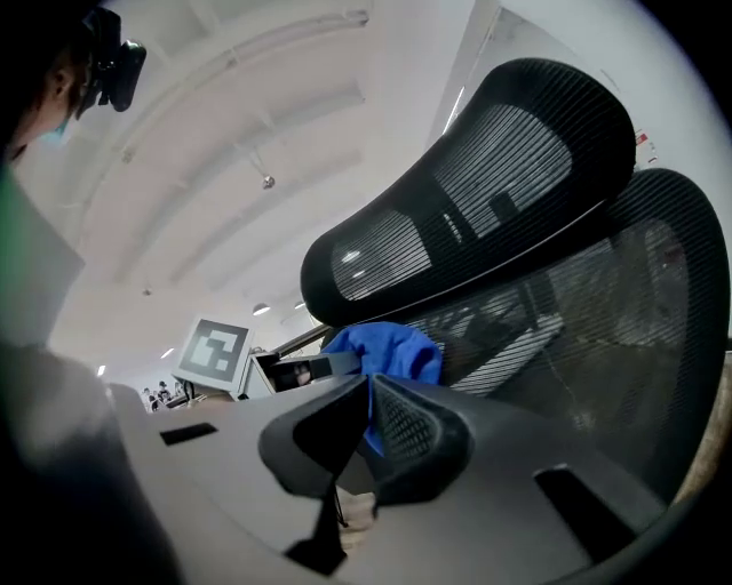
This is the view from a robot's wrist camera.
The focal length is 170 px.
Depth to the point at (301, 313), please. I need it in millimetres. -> about 6699 millimetres
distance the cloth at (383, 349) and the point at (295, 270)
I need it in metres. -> about 5.994 metres
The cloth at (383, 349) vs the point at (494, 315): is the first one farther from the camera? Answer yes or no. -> yes
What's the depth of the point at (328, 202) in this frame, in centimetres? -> about 382.0 centimetres
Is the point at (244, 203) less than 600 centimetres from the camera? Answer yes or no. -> yes
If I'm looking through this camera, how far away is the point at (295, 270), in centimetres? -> about 555.3 centimetres
